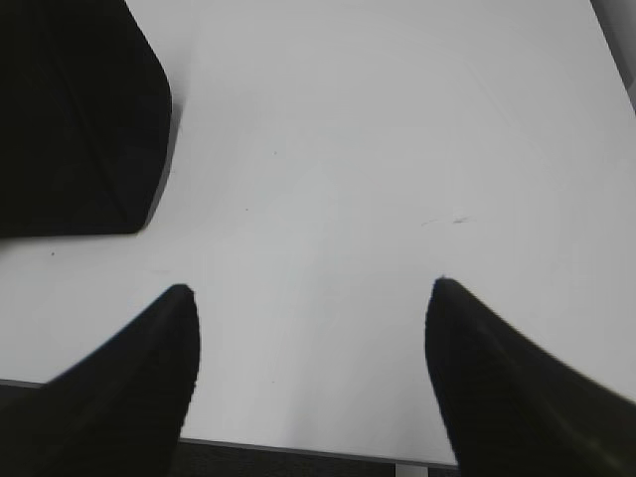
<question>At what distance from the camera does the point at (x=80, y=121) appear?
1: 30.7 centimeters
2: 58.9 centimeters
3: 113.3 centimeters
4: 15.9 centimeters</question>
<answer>1: 30.7 centimeters</answer>
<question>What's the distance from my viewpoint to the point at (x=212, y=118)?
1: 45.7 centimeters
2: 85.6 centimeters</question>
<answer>1: 45.7 centimeters</answer>
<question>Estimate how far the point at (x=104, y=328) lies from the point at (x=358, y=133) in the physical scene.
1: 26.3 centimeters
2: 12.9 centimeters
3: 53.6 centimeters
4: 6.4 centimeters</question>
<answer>1: 26.3 centimeters</answer>
